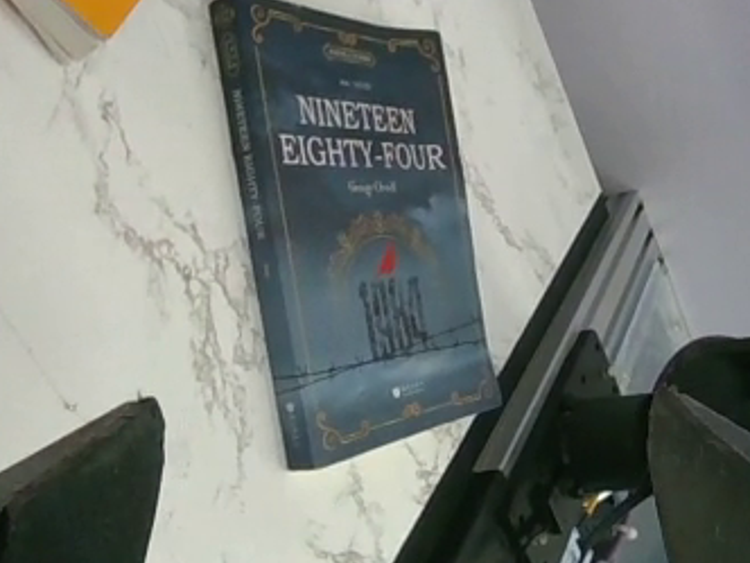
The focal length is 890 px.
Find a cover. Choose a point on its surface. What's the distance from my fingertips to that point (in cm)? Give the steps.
Where the fingertips would meet: at (403, 415), depth ≈ 14.9 cm
Cover: at (342, 125), depth ≈ 42.7 cm
Forward = object depth - fingertip depth = 42.7 - 14.9 = 27.8 cm
Right of the fingertips ≈ -3.2 cm
Down from the fingertips ≈ -10.4 cm
Straight-line distance = √(forward² + right² + down²) = √(27.8² + (-3.2)² + (-10.4)²) = 29.9 cm
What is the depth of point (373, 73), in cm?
45.2
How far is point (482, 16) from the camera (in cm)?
61.6
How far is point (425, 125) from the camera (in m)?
0.479
